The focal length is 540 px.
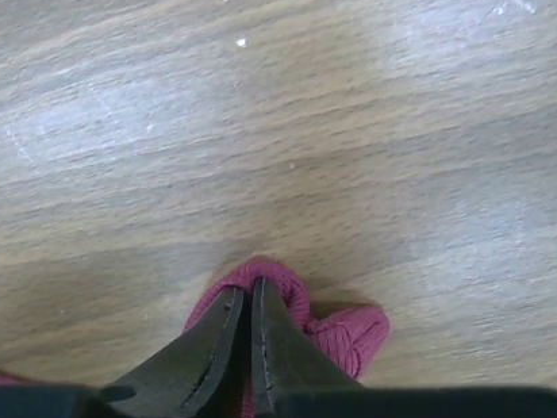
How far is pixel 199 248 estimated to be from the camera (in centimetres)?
15.2

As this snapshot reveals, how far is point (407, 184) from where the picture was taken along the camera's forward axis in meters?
0.143

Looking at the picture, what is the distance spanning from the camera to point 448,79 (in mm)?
136

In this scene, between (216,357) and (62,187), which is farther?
(62,187)

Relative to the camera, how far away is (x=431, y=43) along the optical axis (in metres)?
0.135

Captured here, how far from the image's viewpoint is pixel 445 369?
0.509 feet

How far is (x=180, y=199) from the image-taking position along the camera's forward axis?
0.488ft

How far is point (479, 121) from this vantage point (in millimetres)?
138

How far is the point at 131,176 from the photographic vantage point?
0.148m

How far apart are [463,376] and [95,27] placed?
0.141 meters

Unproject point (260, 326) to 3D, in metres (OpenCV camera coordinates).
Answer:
(-0.004, 0.023, 0.105)

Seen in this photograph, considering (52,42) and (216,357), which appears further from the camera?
(52,42)

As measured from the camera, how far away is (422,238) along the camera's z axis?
14.6cm

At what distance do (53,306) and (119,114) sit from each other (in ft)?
0.205

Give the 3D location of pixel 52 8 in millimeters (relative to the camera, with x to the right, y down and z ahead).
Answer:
(-59, -52, 139)

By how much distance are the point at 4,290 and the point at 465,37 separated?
0.148 m

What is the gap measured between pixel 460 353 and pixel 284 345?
0.080 meters

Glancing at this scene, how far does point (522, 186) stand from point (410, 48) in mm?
47

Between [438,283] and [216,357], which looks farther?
[438,283]

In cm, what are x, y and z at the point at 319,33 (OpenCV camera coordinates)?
(1.0, -4.4, 13.6)

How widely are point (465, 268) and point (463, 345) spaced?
0.077 feet
